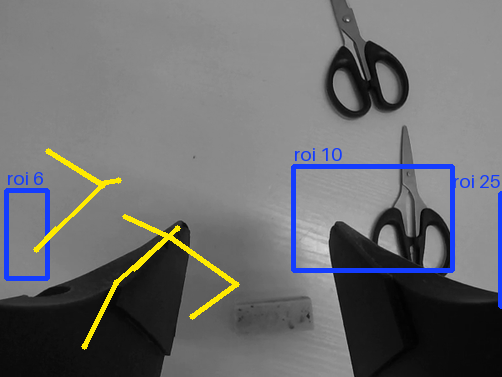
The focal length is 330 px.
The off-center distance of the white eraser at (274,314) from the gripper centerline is 9 millimetres right.
